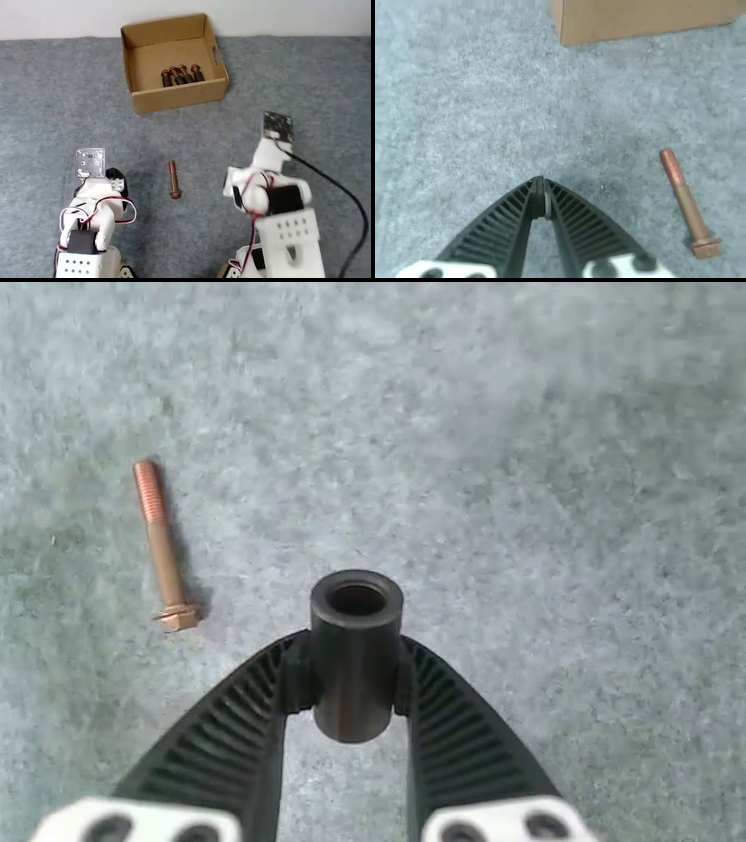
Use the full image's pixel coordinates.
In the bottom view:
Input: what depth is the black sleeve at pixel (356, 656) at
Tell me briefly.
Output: The distance from the camera to the black sleeve at pixel (356, 656) is 11 cm.
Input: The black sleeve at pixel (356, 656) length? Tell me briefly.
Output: Lengthwise, the black sleeve at pixel (356, 656) comes in at around 4 cm.
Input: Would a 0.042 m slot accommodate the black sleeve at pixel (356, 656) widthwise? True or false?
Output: True
